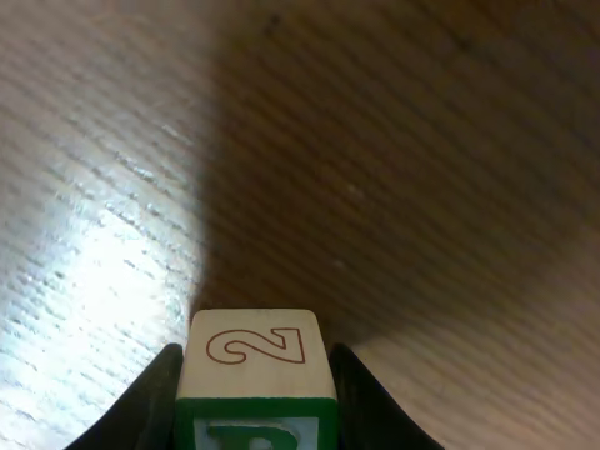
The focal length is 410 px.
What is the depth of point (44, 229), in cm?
9.4
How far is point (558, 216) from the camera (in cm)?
9.0
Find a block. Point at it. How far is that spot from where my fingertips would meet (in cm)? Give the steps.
Where the fingertips would meet: pixel (244, 369), depth ≈ 9.5 cm
Block: pixel (258, 393), depth ≈ 7.4 cm
Ahead = object depth − fingertip depth = 7.4 − 9.5 = -2.1 cm
Right of the fingertips ≈ 0.3 cm
Down from the fingertips ≈ -0.3 cm
Distance = √(ahead² + right² + down²) = √((-2.1)² + 0.3² + (-0.3)²) = 2.1 cm
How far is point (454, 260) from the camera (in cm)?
9.4
